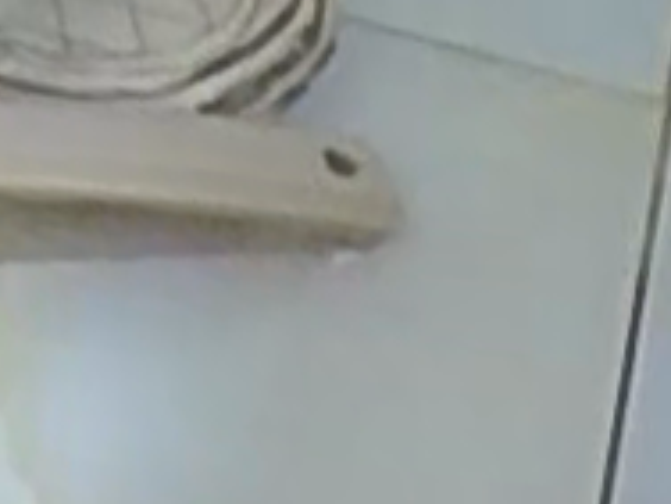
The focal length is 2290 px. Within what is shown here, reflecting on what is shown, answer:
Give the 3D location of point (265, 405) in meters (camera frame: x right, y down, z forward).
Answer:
(-0.012, 0.027, 0.411)

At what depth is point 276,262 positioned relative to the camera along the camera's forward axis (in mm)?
423

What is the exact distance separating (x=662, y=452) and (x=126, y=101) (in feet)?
0.38

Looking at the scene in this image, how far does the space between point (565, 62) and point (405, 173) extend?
4.9 cm

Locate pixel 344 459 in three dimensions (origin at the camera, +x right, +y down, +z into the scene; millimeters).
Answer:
(2, 37, 409)

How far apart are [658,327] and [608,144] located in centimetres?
4.1

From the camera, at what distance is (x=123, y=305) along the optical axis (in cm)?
41.3

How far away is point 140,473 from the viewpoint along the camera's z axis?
398 millimetres

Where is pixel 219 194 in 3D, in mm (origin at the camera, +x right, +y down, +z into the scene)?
(-21, -10, 409)

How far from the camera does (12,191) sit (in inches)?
15.36

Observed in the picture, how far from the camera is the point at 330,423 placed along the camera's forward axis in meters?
0.41

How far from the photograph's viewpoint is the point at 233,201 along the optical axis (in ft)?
1.34

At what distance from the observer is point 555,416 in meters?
0.42

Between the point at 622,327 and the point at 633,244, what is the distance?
0.062ft

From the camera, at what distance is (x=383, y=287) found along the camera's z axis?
0.43 metres

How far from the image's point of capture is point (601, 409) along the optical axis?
0.42 metres
